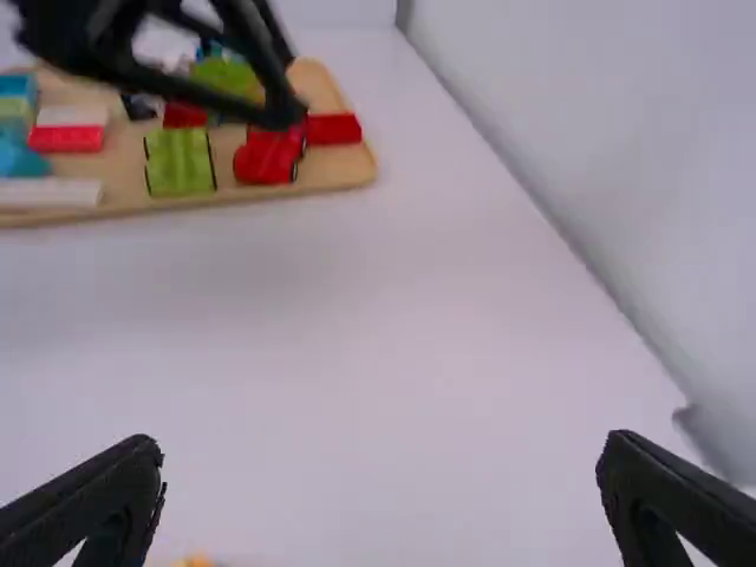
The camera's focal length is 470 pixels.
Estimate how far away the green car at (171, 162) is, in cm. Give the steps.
Real size ~ 5.8 cm
Endpoints: (147, 164), (212, 161)
Size in the image = sqrt((212 - 147)**2 + (164 - 161)**2) = 65 px
Depth = focal length * real size / size in the image = 470 * 5.8 / 65 = 41.9 cm
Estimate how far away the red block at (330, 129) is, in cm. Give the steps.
Real size ~ 6.2 cm
Endpoints: (306, 130), (360, 128)
Size in the image = sqrt((360 - 306)**2 + (130 - 128)**2) = 54 px
Depth = focal length * real size / size in the image = 470 * 6.2 / 54 = 54.0 cm
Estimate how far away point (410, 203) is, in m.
0.50
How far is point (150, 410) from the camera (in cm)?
31.7
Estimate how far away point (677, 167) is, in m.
0.39
